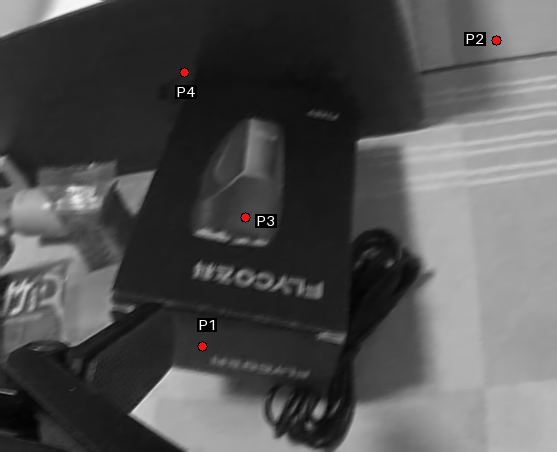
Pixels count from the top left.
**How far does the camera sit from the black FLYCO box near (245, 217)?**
22 cm

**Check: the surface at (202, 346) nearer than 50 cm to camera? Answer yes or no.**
Yes

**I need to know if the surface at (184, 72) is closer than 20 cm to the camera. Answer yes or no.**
No

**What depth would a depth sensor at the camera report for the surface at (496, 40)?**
31 cm

